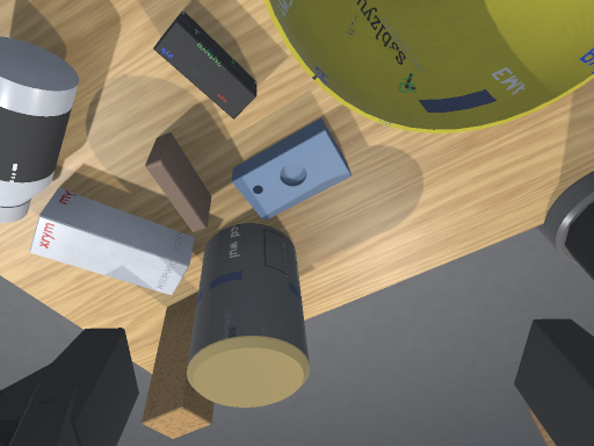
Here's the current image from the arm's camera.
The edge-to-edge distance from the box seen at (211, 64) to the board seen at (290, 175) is 0.036 m.
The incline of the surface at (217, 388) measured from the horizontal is 0 deg.
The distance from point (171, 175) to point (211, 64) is 0.067 m.
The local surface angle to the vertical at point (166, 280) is 90 deg.
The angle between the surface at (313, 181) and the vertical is 90 deg.
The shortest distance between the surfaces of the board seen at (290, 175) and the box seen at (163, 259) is 0.060 m.
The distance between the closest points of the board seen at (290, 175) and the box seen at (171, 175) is 0.024 m.
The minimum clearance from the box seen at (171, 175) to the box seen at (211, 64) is 0.042 m.
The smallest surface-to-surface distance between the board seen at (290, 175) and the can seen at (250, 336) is 0.013 m.
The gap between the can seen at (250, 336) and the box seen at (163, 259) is 0.010 m.
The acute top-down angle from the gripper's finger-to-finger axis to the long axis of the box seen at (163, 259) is 31 deg.
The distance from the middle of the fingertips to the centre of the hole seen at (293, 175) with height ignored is 0.049 m.
